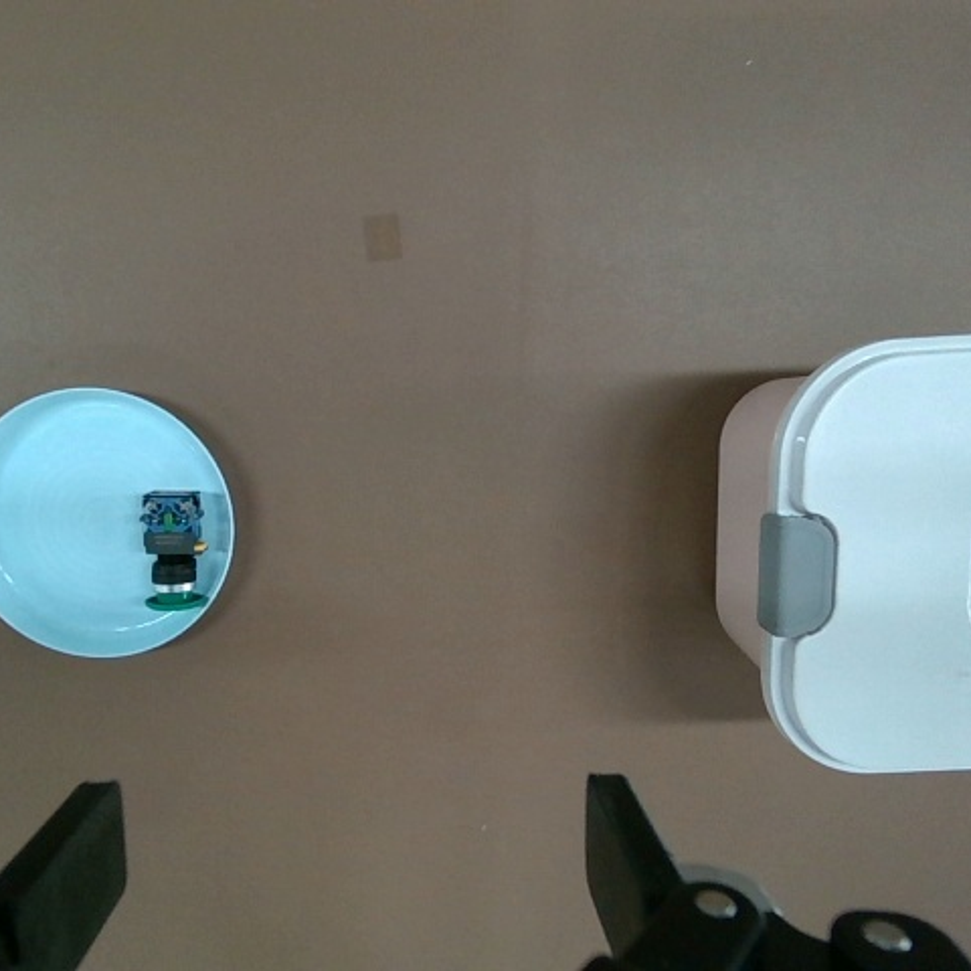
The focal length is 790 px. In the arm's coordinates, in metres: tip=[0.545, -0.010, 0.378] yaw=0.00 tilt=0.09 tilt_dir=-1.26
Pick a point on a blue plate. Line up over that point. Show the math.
Blue plate: pixel (59, 474)
Where the gripper would land: (378, 486)
Offset right in the image ≈ -0.216 m
Offset up in the image ≈ 0.014 m
Image right, in the arm's axes = (cos(yaw), sin(yaw)) = (cos(0.00), sin(0.00)) = (1.000, 0.000)
Image up, in the arm's axes = (-sin(yaw), cos(yaw)) = (0.000, 1.000)
Move = offset right × image right + offset up × image up = -0.216 × (1.000, 0.000) + 0.014 × (0.000, 1.000) = (-0.216, 0.014) m
Goal = tip + move = (0.545, -0.010) + (-0.216, 0.014) = (0.329, 0.004) m
Length of the move = √((-0.216)² + 0.014²) = 0.216 m
Lined up to begin with (within 0.02 m)? 0.216 ≥ 0.02, so no
